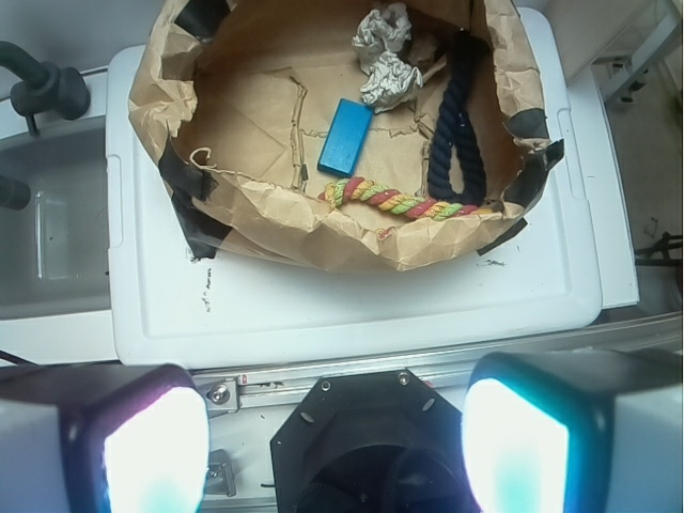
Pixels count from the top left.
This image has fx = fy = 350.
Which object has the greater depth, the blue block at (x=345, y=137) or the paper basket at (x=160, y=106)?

the blue block

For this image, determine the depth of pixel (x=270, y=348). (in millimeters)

approximately 285 mm

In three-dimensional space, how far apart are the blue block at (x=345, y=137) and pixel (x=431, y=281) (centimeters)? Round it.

approximately 14 cm

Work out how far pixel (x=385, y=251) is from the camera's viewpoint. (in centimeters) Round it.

approximately 19 cm

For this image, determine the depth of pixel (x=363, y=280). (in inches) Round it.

approximately 11 in

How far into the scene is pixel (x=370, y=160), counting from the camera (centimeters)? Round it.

approximately 30 cm

